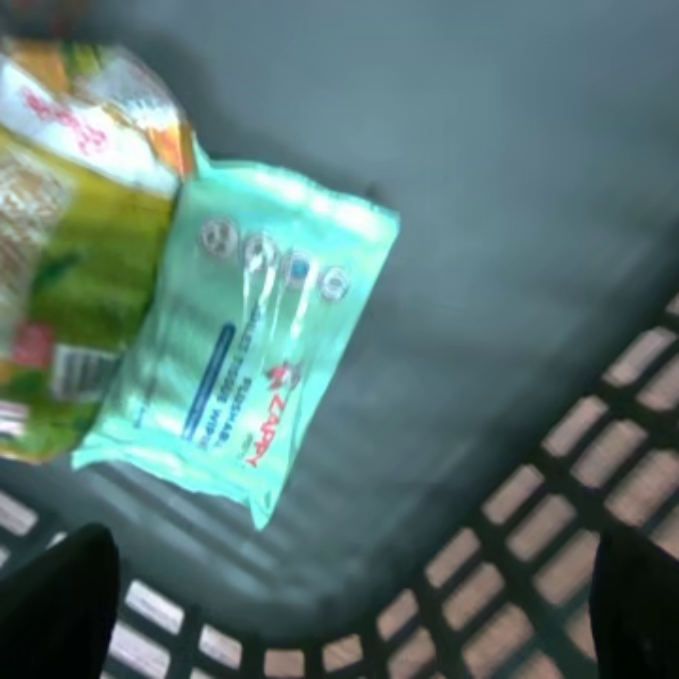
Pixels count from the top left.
Q: So in this shot, is the green snack bag at column 23, row 246 right or left of the teal wipes pack?
A: Left
Q: To move toward the green snack bag at column 23, row 246, should the gripper go up or down in the image?
A: Up
Q: If the gripper travels 29 centimeters the way it's pointing, do its fingertips pass the point level with the teal wipes pack?
A: Yes
